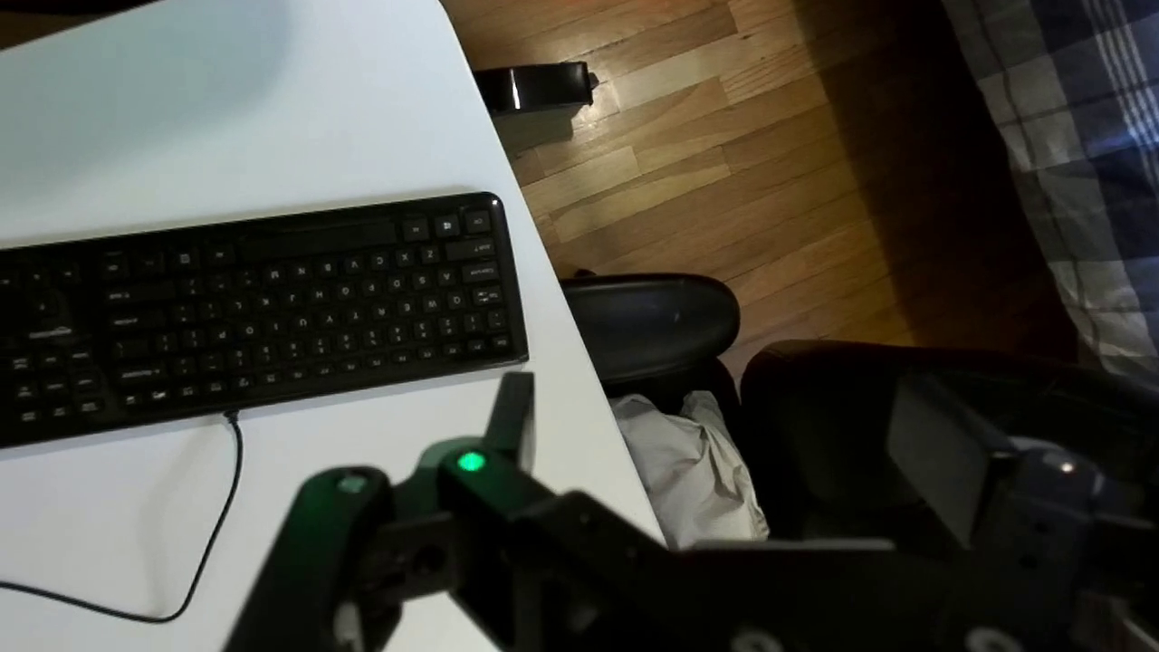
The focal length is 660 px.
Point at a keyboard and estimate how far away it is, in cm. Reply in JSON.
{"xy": [199, 320], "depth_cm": 48.8}
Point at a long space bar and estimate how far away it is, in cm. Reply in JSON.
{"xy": [344, 238], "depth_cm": 50.2}
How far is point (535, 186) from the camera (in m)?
1.244
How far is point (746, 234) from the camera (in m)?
1.325
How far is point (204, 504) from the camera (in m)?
0.508
